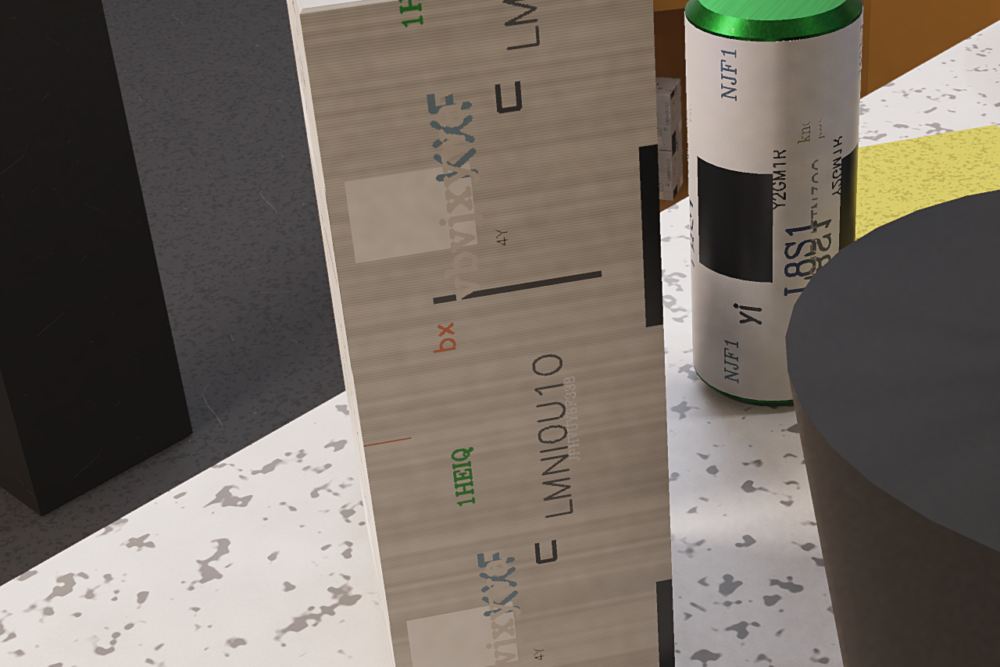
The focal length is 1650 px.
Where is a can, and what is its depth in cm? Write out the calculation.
Location: (766, 175)
Edges: (689, 203), (855, 203)
Apparent size = 855 - 689 = 166 px
Physical size ~ 5.2 cm
Depth = focal length * physical size / apparent size = 1650 * 5.2 / 166 = 51.7 cm
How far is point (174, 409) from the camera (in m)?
1.926
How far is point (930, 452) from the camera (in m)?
0.291
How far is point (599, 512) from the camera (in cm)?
39.6
